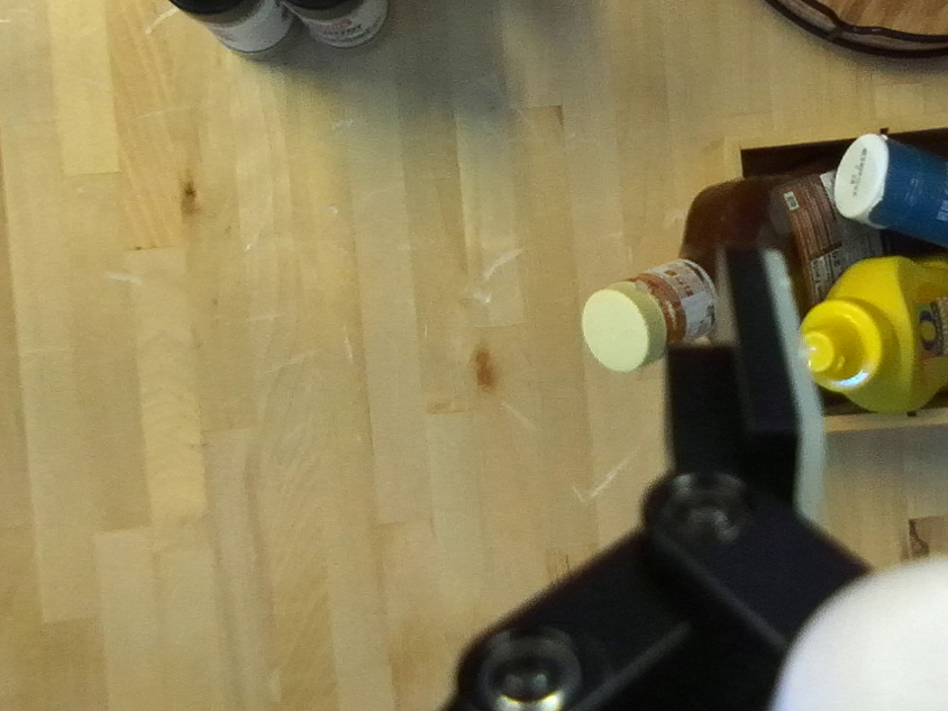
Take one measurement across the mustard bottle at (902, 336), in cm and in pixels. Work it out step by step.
True size ~ 7.1 cm
Edge pixels: (876, 259), (925, 405)
Size in the image = sqrt((925 - 876)**2 + (405 - 259)**2) = 154 px
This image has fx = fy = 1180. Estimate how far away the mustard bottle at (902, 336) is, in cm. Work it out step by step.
Depth = focal length * true size / size in the image = 1180 * 7.1 / 154 = 54.4 cm
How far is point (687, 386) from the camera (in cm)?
14.6
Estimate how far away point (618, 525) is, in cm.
62.6
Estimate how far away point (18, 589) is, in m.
0.594
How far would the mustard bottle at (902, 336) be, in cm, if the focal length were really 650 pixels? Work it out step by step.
Depth = focal length * true size / size in the image = 650 * 7.1 / 154 = 30.0 cm
